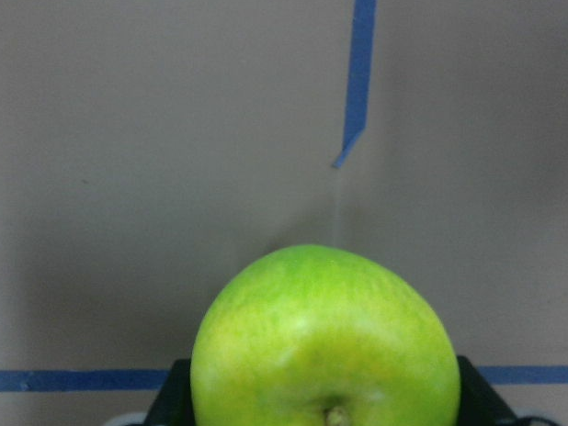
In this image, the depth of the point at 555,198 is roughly 197 mm.
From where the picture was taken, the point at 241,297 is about 137 mm away.
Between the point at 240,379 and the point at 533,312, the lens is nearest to the point at 240,379.
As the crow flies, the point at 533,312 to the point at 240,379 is 154 mm.
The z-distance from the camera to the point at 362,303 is 129 mm.
